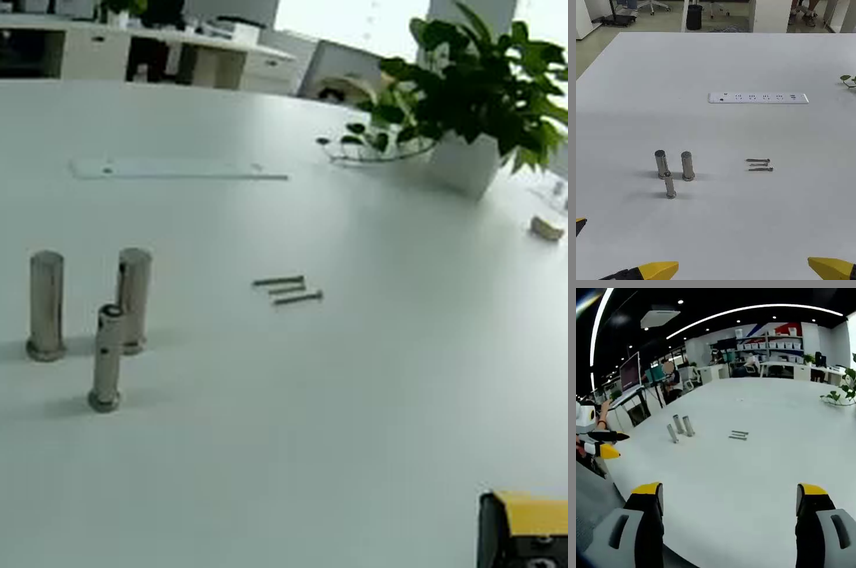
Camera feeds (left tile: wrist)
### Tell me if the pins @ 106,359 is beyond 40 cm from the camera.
no

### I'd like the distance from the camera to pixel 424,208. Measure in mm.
742 mm

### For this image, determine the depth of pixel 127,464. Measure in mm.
226 mm

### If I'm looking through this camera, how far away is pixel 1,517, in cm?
17.5 cm

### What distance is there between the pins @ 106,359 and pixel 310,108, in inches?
45.6 in

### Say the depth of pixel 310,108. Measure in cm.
126.4 cm

